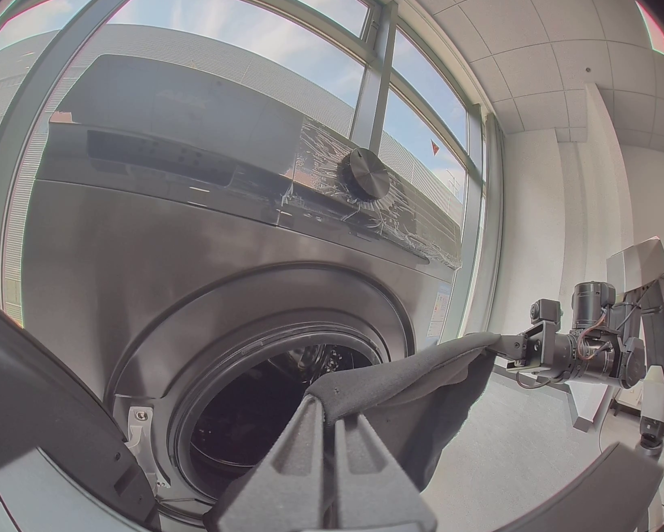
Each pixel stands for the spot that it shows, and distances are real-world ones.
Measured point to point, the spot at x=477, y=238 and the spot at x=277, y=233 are 2263 mm apart.
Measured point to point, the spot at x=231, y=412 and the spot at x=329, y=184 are 504 mm apart.
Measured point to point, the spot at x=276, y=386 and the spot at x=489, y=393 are 1836 mm apart.
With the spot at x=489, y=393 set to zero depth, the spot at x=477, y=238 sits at 538 mm.
